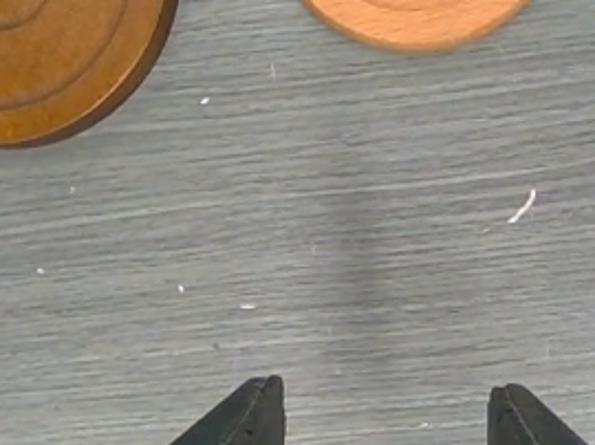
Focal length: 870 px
Input: What is the direct line distance between the spot at pixel <408, 150> and the spot at pixel <512, 98>? Answer in mm. A rough figure will do.
Output: They're about 34 millimetres apart.
Input: Depth to the spot at pixel <120, 47>, please. Answer in mm. A rough figure will do.
Output: Roughly 268 millimetres from the viewpoint.
Input: The spot at pixel <278, 256> is how far from the camera? Answer in mm. A rough figure will do.
Output: 266 millimetres.
Input: i need the depth for the spot at pixel <34, 113>
Answer in mm. A rough figure will do.
Output: Depth: 272 millimetres.
